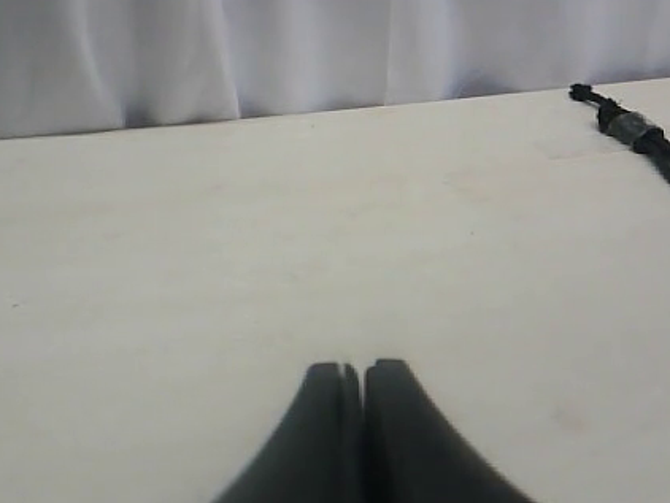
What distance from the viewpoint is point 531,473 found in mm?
345

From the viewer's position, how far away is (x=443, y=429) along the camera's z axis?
93mm

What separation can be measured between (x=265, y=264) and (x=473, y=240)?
134 mm

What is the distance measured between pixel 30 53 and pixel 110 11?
0.069 metres

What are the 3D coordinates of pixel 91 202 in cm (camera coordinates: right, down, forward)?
(-17.1, -3.5, 55.4)

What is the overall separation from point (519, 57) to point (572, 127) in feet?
0.302

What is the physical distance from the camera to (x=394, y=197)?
54.9 centimetres

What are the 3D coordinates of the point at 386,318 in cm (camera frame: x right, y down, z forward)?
(2.9, 3.8, 43.8)

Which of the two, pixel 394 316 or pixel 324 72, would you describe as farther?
pixel 324 72

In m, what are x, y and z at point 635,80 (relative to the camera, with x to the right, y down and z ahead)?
(0.279, -0.159, 0.720)

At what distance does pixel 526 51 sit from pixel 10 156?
0.439 metres

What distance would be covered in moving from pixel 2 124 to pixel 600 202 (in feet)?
1.532

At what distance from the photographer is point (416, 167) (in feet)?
1.925

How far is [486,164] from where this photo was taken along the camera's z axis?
0.589 m

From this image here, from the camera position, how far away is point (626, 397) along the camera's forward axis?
0.383m

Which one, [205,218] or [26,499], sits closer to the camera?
[26,499]

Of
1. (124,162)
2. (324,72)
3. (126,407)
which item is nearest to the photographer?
(126,407)

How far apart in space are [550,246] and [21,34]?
42.1 centimetres

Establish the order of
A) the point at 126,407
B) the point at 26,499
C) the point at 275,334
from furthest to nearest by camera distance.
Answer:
1. the point at 275,334
2. the point at 126,407
3. the point at 26,499

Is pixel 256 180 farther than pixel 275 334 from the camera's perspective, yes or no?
Yes

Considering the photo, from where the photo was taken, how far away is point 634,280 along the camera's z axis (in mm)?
461

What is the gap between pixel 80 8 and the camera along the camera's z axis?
0.598 meters

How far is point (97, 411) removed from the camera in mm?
385
